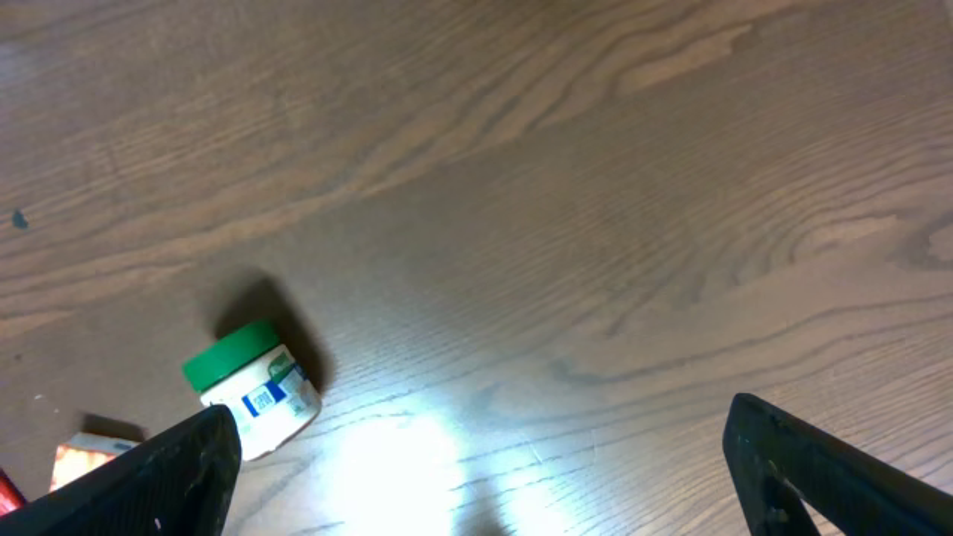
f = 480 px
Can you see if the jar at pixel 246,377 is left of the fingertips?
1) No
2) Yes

2)

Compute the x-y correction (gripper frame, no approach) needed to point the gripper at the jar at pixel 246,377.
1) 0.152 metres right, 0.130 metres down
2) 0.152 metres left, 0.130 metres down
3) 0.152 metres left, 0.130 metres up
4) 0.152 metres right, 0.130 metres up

2)

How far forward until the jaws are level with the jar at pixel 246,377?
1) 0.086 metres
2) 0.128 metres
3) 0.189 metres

3)

